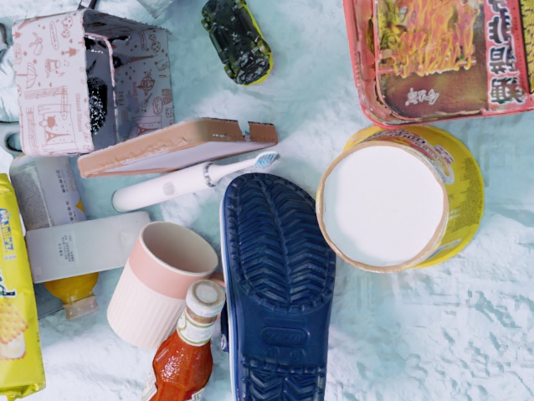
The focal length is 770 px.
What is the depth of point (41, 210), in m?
0.815
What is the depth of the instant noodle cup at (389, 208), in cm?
66.5
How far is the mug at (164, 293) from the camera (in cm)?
78.5
